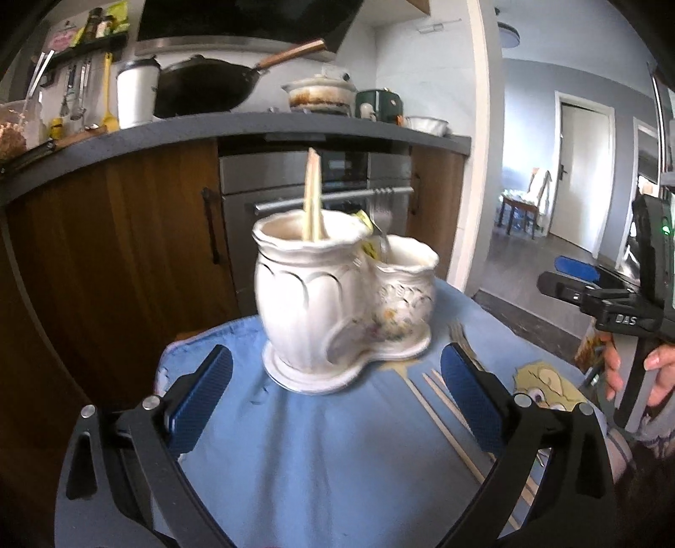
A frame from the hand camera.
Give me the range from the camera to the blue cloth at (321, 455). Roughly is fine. 171 millimetres.
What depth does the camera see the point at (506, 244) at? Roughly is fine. 2151 millimetres.
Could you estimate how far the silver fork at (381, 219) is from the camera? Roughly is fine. 274 millimetres.
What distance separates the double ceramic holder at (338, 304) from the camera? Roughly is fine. 178 millimetres.
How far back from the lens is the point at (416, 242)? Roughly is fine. 261 millimetres.
